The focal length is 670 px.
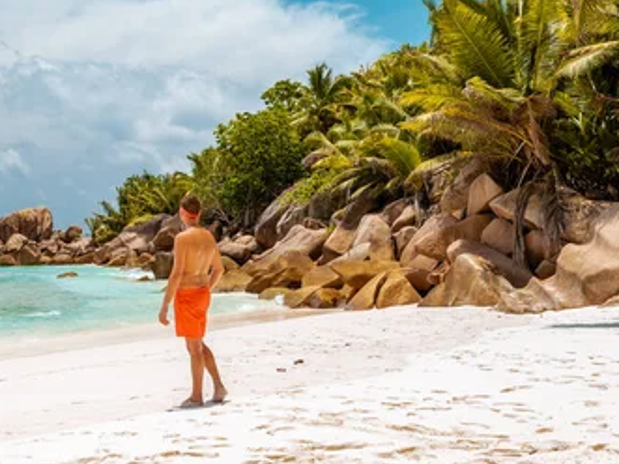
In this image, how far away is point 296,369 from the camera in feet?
23.1

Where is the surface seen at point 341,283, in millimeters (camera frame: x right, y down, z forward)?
(804, 1327, 17285)

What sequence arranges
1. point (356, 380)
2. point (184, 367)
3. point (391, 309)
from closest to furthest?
point (356, 380), point (184, 367), point (391, 309)

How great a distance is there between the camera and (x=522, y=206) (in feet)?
52.6

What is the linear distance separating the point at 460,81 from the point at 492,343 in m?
10.9

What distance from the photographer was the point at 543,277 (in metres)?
15.3

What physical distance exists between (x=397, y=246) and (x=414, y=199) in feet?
6.83

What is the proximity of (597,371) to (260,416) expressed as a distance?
10.3 ft

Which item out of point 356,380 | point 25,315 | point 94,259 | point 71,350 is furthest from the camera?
point 94,259

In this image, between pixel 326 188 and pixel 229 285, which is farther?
pixel 326 188

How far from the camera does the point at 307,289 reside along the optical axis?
55.2 feet

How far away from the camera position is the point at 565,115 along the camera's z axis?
54.8 ft

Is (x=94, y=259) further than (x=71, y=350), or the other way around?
(x=94, y=259)

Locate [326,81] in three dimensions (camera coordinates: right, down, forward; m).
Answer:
(1.01, -9.45, 42.09)

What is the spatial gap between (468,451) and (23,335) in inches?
448

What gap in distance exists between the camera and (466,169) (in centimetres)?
1850

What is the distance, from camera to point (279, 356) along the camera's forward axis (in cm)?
800

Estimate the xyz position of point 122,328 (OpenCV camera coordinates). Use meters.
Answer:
(-3.98, 2.05, 13.93)

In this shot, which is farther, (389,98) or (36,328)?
(389,98)

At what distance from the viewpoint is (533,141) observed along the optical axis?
1566cm

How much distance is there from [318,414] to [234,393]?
4.50 feet

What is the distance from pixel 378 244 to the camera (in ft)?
66.8

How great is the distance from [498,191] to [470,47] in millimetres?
3653
